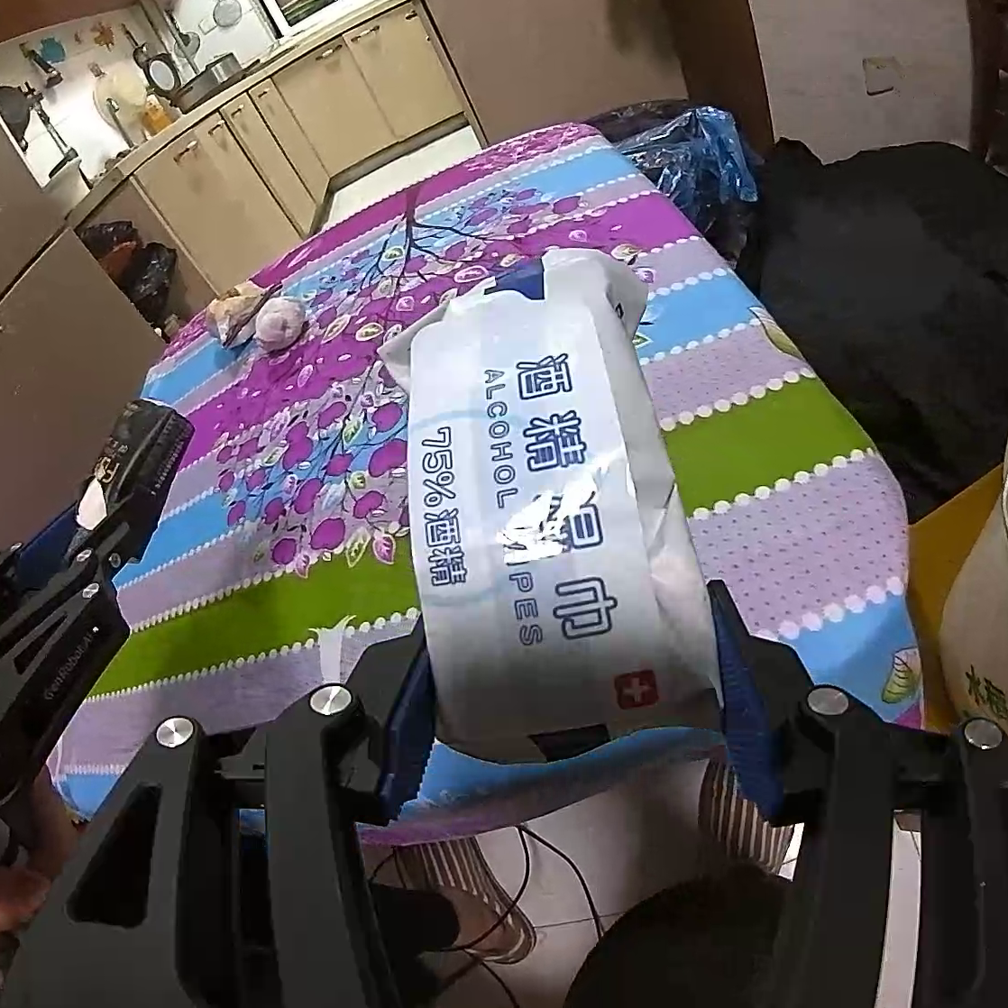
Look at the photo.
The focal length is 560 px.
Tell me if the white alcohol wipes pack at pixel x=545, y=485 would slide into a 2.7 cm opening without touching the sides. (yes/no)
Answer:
No.
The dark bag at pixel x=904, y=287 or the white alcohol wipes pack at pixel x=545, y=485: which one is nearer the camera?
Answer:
The white alcohol wipes pack.
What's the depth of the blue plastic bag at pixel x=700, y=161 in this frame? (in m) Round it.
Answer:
0.86 m.
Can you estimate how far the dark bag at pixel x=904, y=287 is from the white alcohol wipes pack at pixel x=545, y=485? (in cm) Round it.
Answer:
80 cm.
